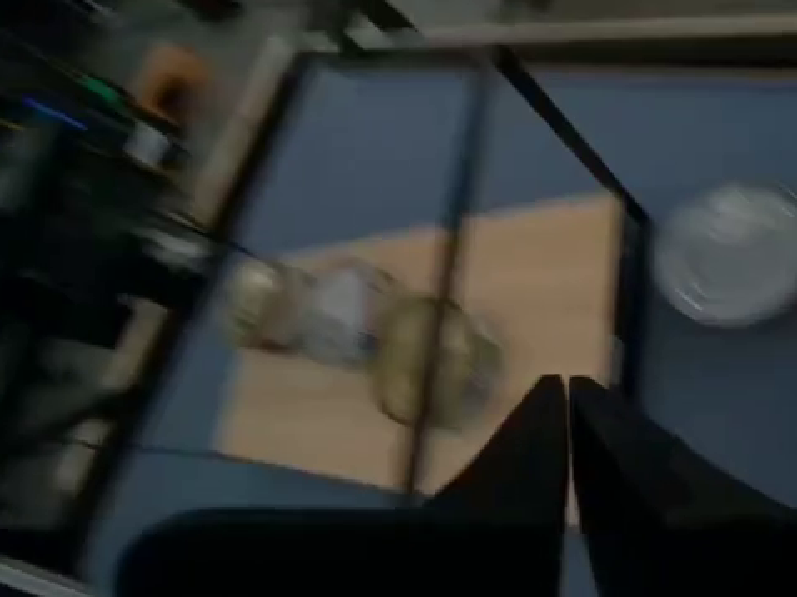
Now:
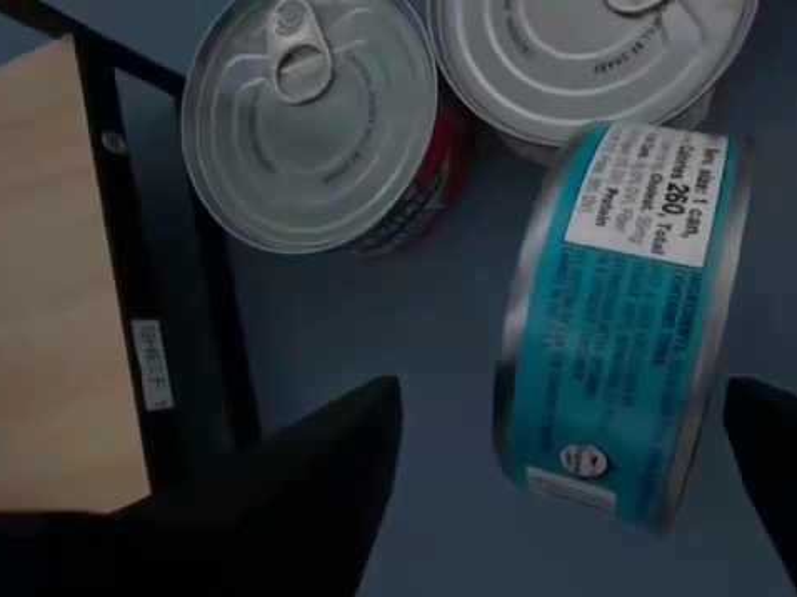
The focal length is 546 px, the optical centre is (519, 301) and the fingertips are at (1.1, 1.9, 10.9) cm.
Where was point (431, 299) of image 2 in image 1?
[769, 365]
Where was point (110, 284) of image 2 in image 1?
[598, 314]
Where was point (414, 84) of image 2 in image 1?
out of view
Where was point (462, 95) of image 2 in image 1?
out of view
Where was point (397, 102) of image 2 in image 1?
[784, 257]
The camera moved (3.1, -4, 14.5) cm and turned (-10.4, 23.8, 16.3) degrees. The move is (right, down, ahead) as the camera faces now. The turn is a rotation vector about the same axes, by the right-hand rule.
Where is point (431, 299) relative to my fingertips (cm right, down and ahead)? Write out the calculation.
In image 1: (769, 365)
Lens distortion: small
Corrected for the turn = (769, 365) rotated by (10.4, -23.8, -16.3) degrees = (523, 229)
Parallax in x = 523 - 431 = 92 px
Pixels from centre = 523 - 519 = 4 px
Depth = (focal length · move right - pixels from centre · move ahead) / parallax = (546 · 3.1 - 4 · 14.5) / 92 = (1692.6 - 58) / 92 = 1634.6 / 92 = 17.8 cm
Right of the camera = (x - centre x) · depth / focal length = (431 - 519) · 17.8 / 546 = -2.9 cm
Down from the camera = (y - centre y) · depth / focal length = (299 - 301) · 17.8 / 546 = -0.1 cm
From the fingertips = (right, down, depth) - fingertips = (-2.9, -0.1, 17.8) - (1.1, 1.9, 10.9) = (-4.0, -2.0, 6.9) cm
Between the fingers? no
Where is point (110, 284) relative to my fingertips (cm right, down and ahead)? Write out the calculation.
In image 1: (598, 314)
Lens distortion: small
Corrected for the turn = (598, 314) rotated by (10.4, -23.8, -16.3) degrees = (355, 223)
Parallax in x = 355 - 110 = 245 px
Pixels from centre = 355 - 519 = -164 px
Depth = (focal length · move right - pixels from centre · move ahead) / parallax = (546 · 3.1 - (-164) · 14.5) / 245 = (1692.6 - (-2378)) / 245 = 4070.6 / 245 = 16.6 cm
Right of the camera ≈ -12.6 cm
Down from the camera ≈ -0.5 cm
From the fingertips = (right, down, depth) - fingertips = (-12.6, -0.5, 16.6) - (1.1, 1.9, 10.9) = (-13.7, -2.4, 5.7) cm
Between the fingers? no
